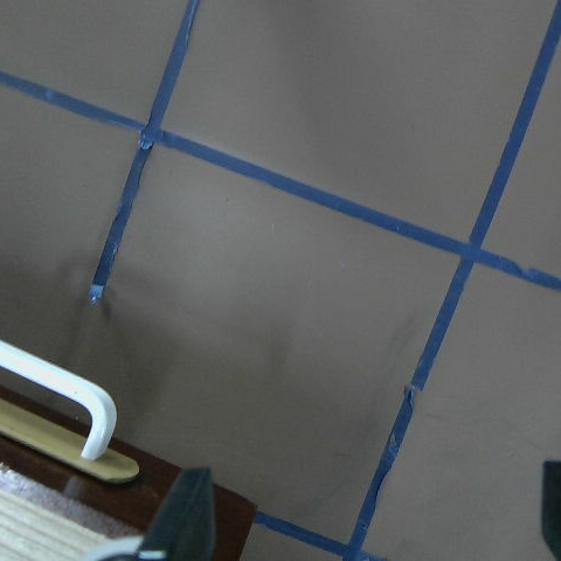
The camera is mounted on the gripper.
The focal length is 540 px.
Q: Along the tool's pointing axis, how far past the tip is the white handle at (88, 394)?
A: 10.1 centimetres
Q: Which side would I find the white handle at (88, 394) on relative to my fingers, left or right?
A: left
